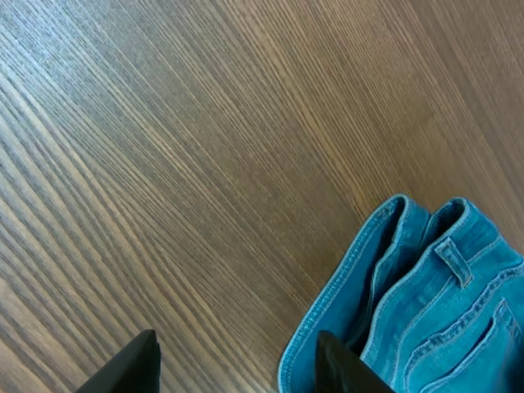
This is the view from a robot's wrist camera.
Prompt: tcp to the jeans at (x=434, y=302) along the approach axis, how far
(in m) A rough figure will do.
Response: Something like 0.13 metres.

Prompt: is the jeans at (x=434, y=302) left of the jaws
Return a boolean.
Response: False

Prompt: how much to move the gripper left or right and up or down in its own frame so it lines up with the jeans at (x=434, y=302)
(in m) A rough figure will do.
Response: It's 0.13 metres right and 0.09 metres down.

